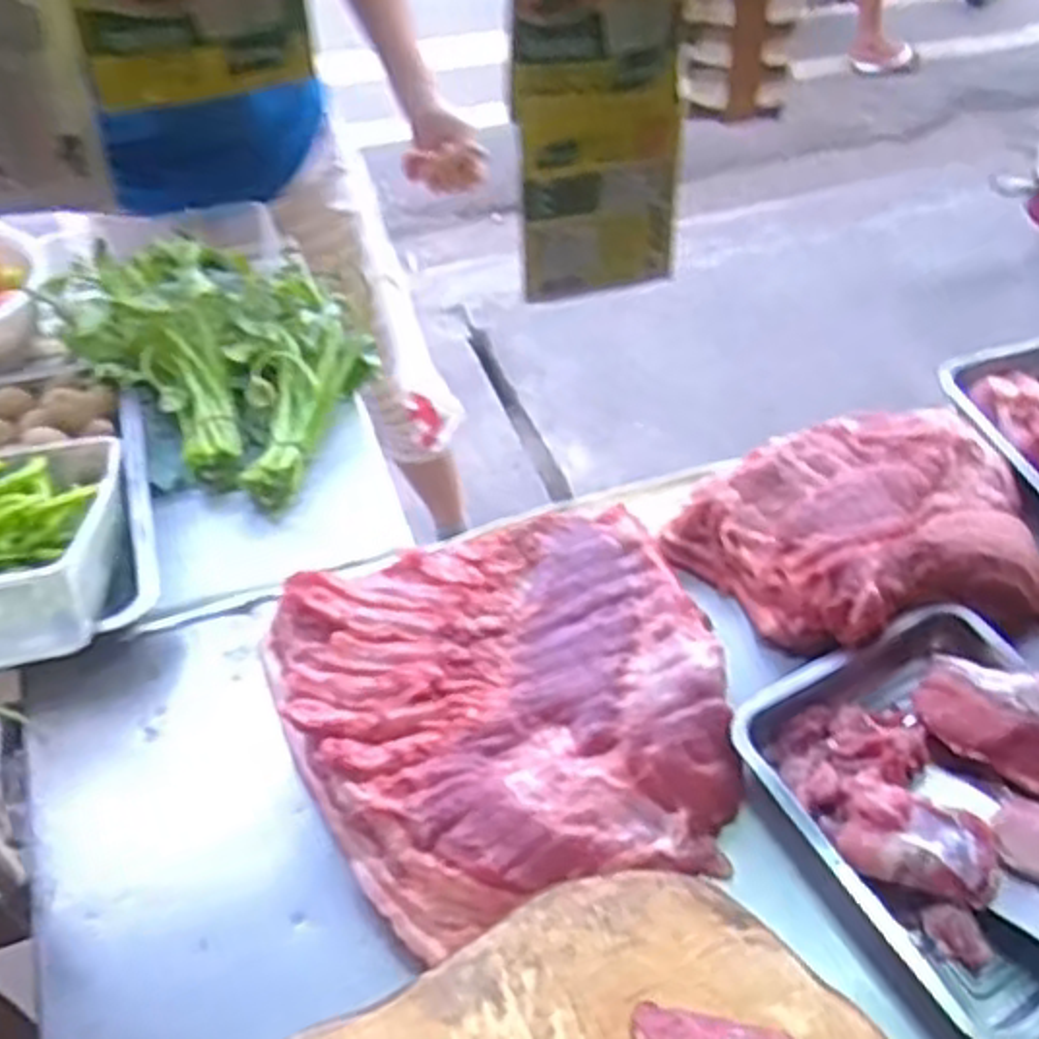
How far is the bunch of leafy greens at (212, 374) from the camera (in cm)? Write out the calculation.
Edges: (57, 275), (285, 510)
Real span ≈ 33.8 cm
Apparent span = √((285 - 57)² + (510 - 275)²) = 327 px
Focal length ≈ 1090 px
Depth = focal length · real span / apparent span = 1090 · 33.8 / 327 = 112.7 cm
